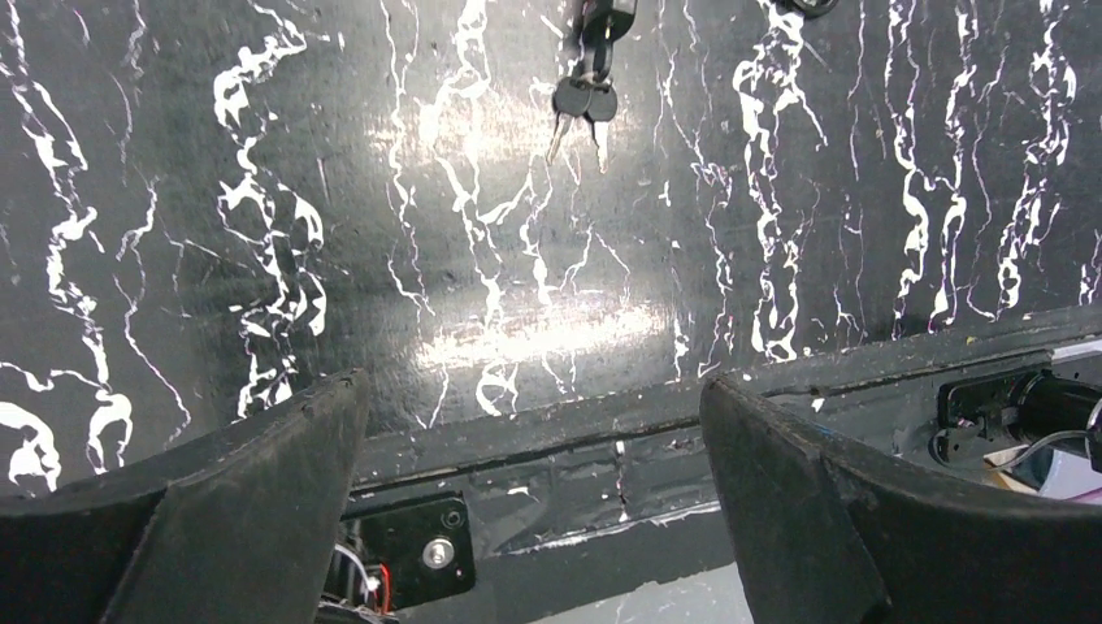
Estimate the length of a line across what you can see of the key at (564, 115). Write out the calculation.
Physical size ≈ 5.2 cm
Edge pixels: (546, 162), (578, 81)
Size in pixels = √((578 - 546)² + (162 - 81)²) = 87 px
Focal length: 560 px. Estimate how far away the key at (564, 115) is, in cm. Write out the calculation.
Distance = focal length · physical size / size in pixels = 560 · 5.2 / 87 = 33.5 cm
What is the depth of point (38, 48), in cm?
27.5
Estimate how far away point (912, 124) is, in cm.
42.6
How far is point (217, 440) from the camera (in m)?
0.10
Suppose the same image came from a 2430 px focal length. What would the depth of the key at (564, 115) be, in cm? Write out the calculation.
Distance = focal length · physical size / size in pixels = 2430 · 5.2 / 87 = 145.2 cm
